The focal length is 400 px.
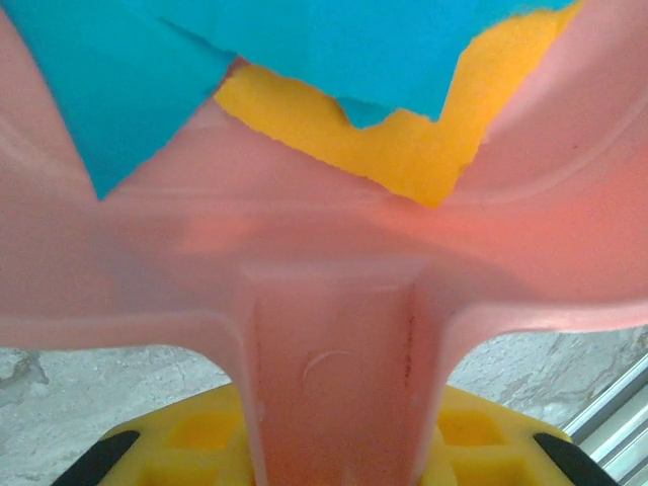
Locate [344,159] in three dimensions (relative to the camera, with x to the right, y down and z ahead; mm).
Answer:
(3, -15, 70)

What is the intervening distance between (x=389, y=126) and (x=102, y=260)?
50 millimetres

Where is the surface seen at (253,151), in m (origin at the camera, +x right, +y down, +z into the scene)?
(-0.014, -0.017, 0.074)

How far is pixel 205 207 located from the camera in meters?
0.07

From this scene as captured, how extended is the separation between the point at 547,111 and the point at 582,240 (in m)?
0.03

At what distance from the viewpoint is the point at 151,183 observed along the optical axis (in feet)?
0.24

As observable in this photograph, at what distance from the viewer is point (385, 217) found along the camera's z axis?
0.234 feet

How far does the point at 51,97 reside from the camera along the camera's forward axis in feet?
0.22

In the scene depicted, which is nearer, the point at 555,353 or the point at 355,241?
the point at 355,241

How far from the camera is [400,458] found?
0.06 metres

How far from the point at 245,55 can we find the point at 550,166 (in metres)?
0.06

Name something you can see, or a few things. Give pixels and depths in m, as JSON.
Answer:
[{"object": "dustpan", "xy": [335, 334], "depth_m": 0.057}]

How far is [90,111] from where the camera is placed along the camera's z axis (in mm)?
66

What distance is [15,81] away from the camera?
6.7cm

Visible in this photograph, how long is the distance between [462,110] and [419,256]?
26 mm

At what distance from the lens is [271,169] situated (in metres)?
0.07

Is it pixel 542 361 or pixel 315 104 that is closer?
pixel 315 104
